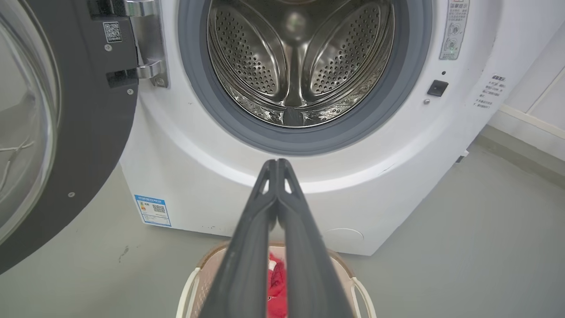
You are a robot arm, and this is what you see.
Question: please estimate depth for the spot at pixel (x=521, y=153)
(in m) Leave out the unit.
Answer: 1.193

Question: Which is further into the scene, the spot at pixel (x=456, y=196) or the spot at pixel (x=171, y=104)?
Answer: spot at pixel (x=456, y=196)

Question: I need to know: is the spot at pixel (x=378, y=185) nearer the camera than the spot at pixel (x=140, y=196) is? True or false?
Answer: true

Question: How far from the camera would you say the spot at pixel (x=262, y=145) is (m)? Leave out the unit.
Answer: 0.398

